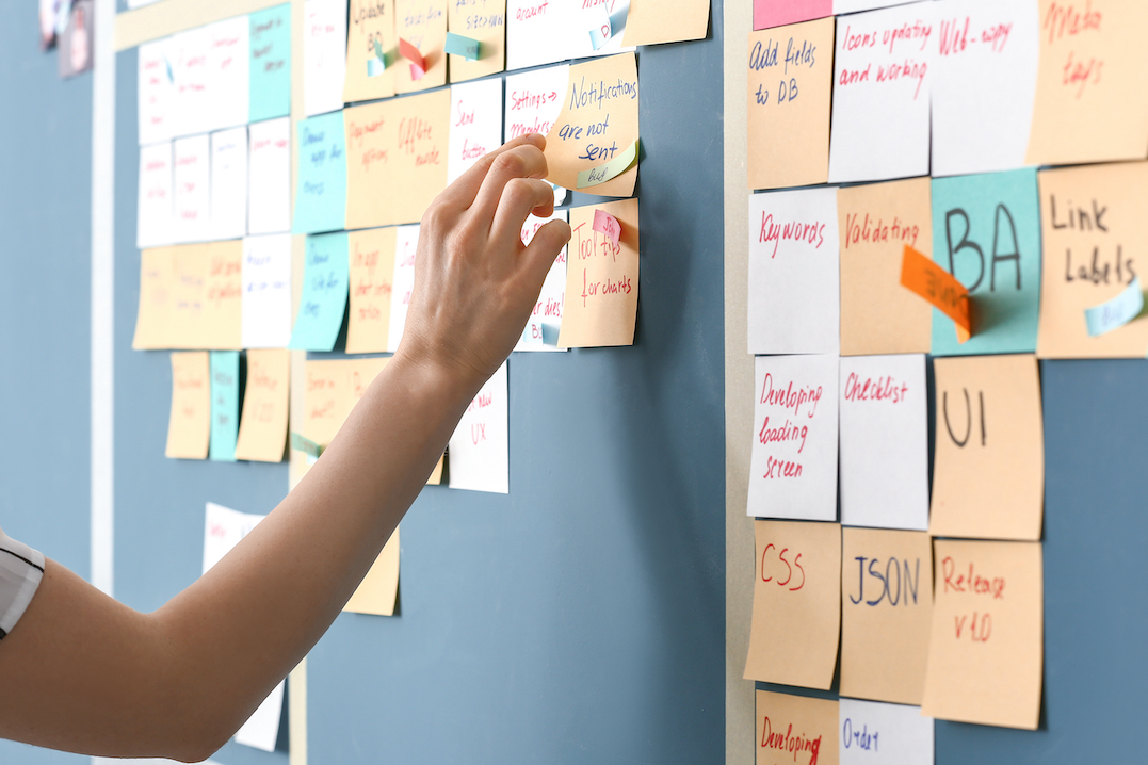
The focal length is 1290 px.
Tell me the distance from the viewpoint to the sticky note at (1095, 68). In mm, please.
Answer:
519 millimetres
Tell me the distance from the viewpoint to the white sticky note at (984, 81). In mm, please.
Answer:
544 millimetres
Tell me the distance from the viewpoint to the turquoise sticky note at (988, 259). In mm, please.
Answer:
543 millimetres
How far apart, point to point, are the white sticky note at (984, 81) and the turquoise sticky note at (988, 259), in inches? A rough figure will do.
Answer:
3 inches
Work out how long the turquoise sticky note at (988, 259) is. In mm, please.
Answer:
75 millimetres
